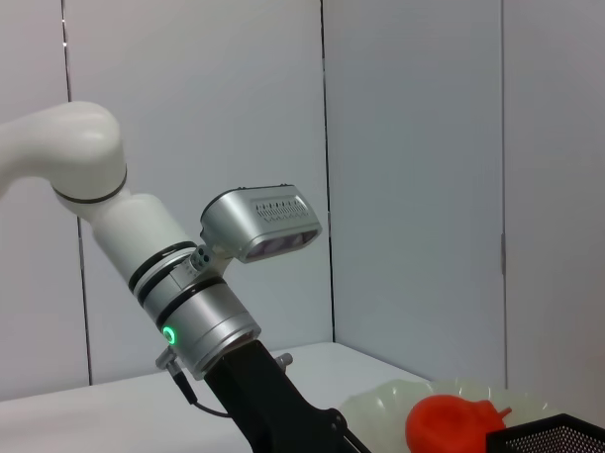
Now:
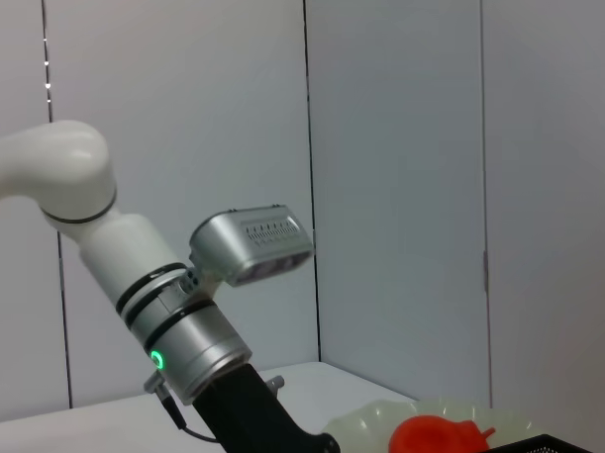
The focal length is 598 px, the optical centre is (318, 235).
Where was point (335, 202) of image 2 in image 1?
[350, 184]
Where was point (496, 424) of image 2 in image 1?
[512, 405]
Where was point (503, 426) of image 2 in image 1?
[519, 407]
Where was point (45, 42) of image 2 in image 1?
[63, 23]
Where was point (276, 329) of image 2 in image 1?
[291, 310]
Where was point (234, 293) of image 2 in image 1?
[245, 272]
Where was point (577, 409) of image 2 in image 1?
[593, 391]
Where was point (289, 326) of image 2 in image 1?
[304, 308]
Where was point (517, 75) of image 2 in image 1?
[538, 56]
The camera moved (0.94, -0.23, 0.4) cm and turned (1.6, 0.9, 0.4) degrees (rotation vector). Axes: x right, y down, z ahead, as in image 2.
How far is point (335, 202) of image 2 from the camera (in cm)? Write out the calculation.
Match in image 1: (350, 184)
Lens distortion: small
Without the rotation = (350, 184) rotated by (-1.6, -0.9, -0.4) degrees = (340, 201)
Disparity in x = 340 - 335 = 5 px, too small to triangulate
Estimated depth ≈ 96.7 cm
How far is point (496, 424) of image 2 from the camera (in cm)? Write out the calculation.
Match in image 1: (512, 405)
Lens distortion: small
Without the rotation = (512, 405) rotated by (-1.6, -0.9, -0.4) degrees = (504, 421)
Disparity in x = 504 - 496 = 8 px, too small to triangulate
Estimated depth ≈ 59.6 cm
